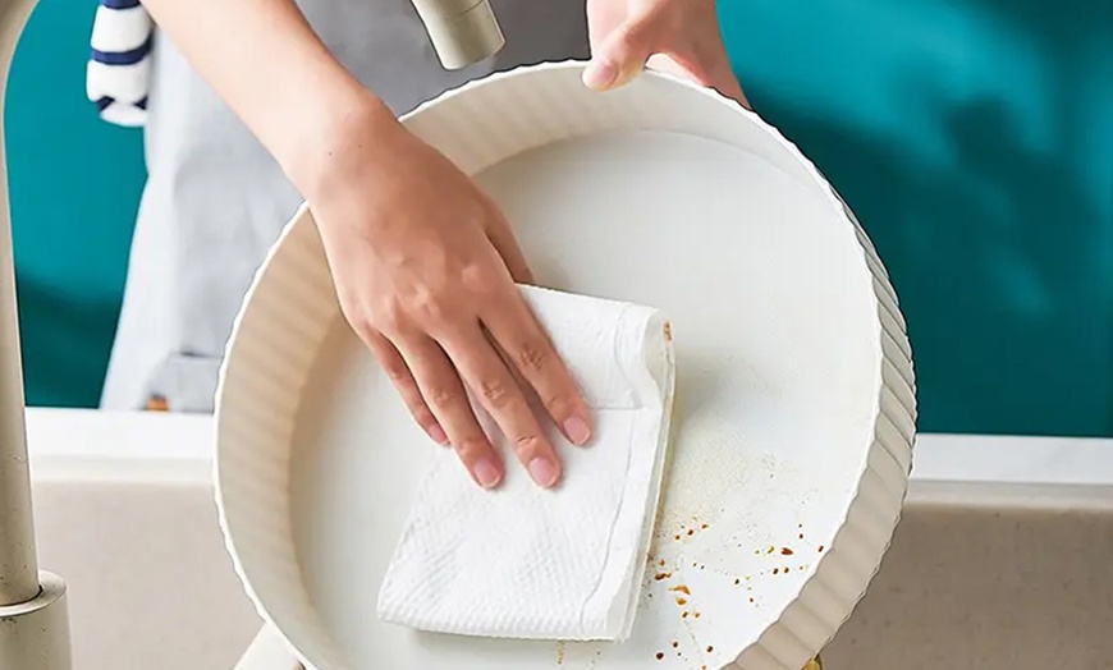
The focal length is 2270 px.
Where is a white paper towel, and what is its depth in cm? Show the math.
Pixel: (560, 526)
Edge pixels: (463, 633), (665, 321)
Size in pixels = √((665 - 463)² + (633 - 321)²) = 372 px
Physical size ≈ 16.5 cm
Distance from the camera = focal length × physical size / size in pixels = 2270 × 16.5 / 372 = 100.7 cm
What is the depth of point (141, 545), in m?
1.29
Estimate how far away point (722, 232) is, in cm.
105.4
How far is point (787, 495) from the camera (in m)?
0.97
